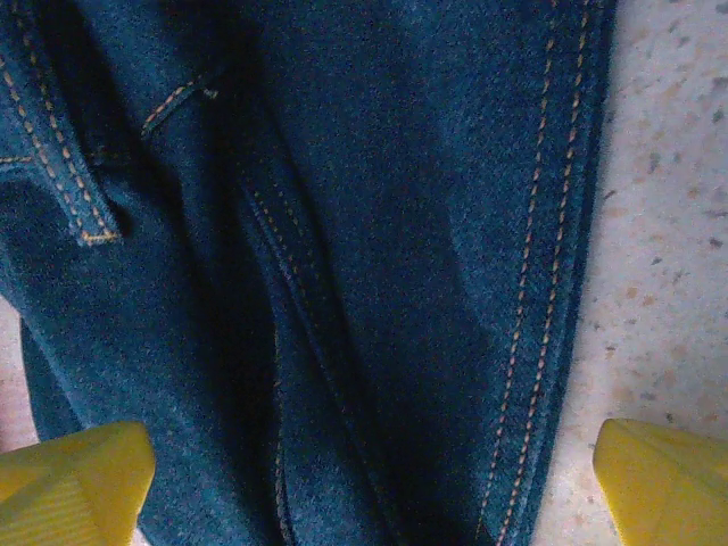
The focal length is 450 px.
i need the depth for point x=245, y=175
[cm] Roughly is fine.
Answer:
12cm
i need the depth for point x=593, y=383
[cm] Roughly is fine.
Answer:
10cm
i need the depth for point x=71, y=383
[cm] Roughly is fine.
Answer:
12cm
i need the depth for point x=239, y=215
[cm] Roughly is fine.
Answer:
12cm
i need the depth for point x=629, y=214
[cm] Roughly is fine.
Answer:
9cm
